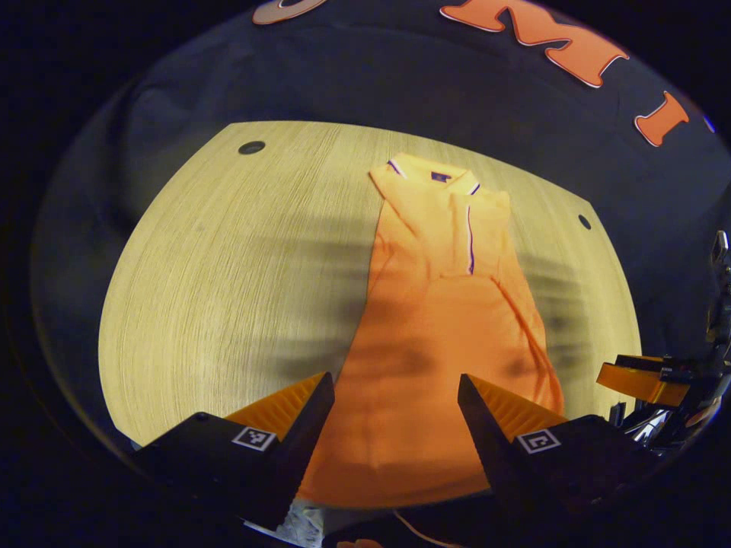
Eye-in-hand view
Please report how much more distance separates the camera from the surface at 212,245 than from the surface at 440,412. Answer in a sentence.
The distance from the camera to the surface at 212,245 minus the distance to the surface at 440,412 comes out to 7.3 cm.
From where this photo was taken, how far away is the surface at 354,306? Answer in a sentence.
In camera coordinates, the surface at 354,306 has a depth of 26.1 cm.
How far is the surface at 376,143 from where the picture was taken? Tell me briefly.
The depth of the surface at 376,143 is 44.1 cm.
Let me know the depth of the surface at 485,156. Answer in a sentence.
From the lens, the surface at 485,156 is about 48.0 cm away.
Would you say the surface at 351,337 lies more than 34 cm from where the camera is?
no
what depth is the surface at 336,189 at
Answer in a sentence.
From the lens, the surface at 336,189 is about 35.0 cm away.
